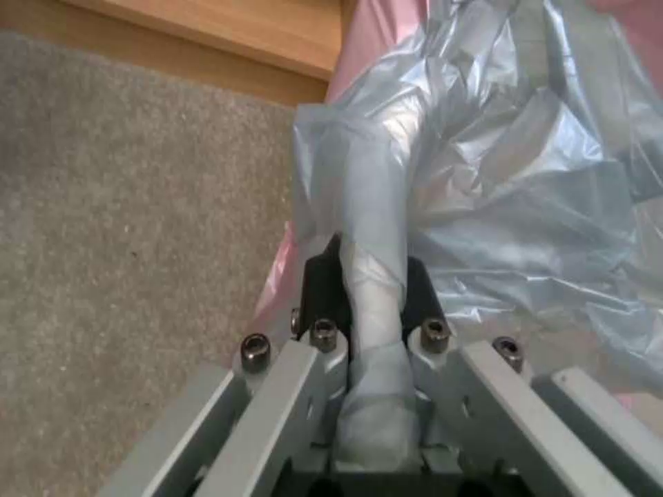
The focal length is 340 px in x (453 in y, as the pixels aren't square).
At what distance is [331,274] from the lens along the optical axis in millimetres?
120

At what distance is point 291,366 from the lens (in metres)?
0.081

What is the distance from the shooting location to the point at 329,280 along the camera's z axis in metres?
0.117

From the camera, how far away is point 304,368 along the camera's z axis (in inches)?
3.19

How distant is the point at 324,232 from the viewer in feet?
0.462

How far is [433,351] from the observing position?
95 mm
